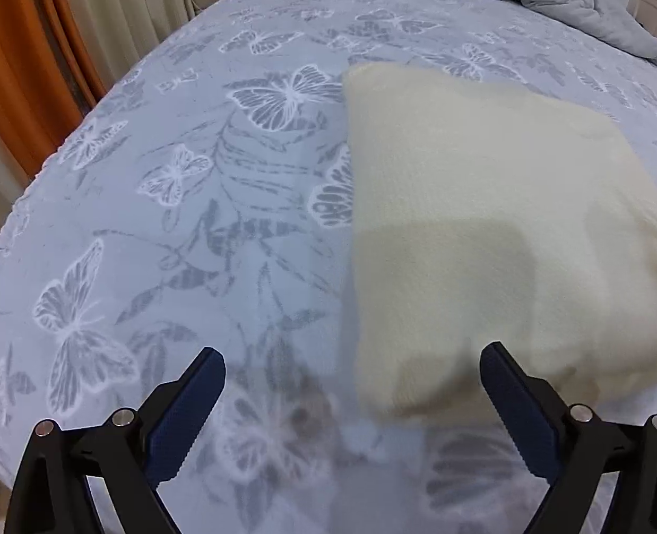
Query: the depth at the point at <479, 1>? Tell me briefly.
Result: 0.600 meters, roughly.
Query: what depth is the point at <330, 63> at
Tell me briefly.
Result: I'd say 0.345 meters.
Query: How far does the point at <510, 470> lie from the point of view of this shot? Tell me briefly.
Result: Close to 0.131 meters.
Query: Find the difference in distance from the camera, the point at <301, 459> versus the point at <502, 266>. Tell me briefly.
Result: About 0.027 meters.
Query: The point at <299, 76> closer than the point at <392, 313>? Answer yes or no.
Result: No
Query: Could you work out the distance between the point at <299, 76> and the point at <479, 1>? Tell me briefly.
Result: Roughly 0.721 meters.
